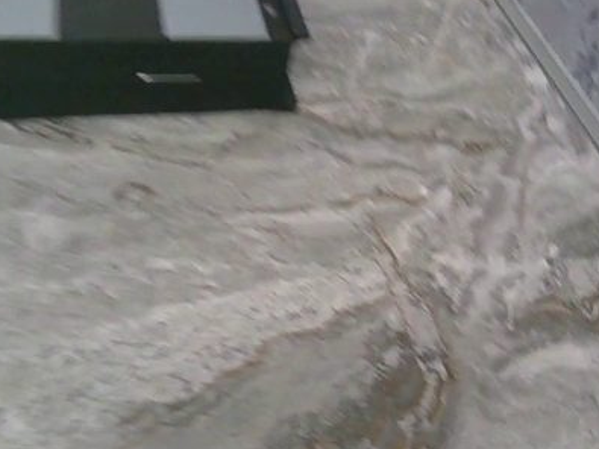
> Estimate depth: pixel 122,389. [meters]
0.193 meters.
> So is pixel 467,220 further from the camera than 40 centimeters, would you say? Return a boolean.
False
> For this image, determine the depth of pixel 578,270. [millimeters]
250 millimeters.
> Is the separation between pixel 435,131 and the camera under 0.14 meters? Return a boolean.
False
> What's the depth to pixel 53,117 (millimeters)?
260 millimeters.
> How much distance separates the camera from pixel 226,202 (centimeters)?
24.7 centimeters.
